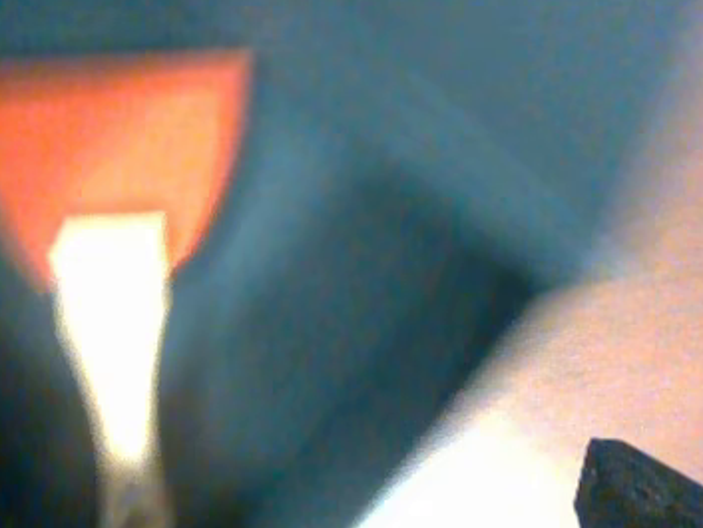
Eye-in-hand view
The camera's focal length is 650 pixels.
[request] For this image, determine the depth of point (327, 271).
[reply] 24.8 centimeters
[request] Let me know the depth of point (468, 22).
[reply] 24.1 centimeters
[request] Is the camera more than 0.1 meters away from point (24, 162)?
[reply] yes
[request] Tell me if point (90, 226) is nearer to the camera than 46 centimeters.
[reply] yes
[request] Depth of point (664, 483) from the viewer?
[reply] 8.3 centimeters
